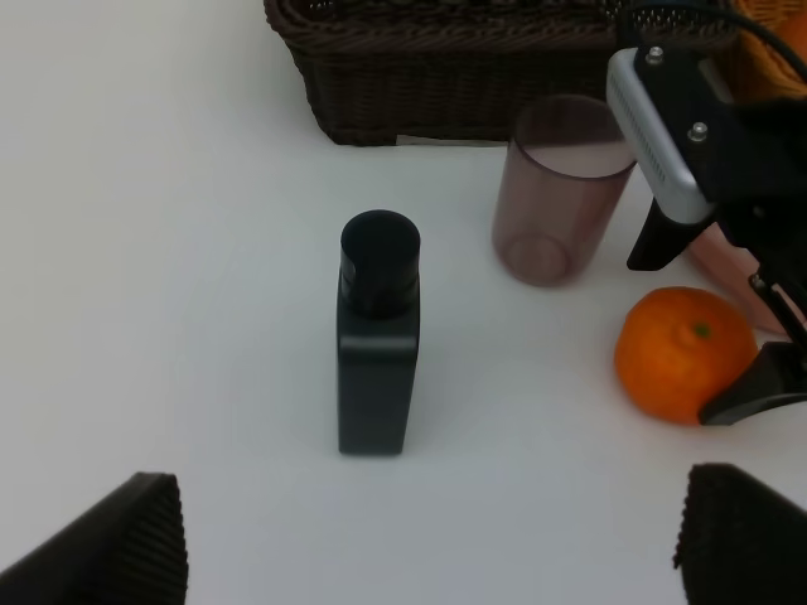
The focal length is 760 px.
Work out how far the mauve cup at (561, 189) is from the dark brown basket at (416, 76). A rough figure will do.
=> 14 centimetres
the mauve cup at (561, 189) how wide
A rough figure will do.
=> 6 centimetres
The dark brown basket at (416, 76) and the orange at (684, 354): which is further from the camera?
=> the dark brown basket
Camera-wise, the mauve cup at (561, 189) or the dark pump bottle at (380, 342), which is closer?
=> the dark pump bottle
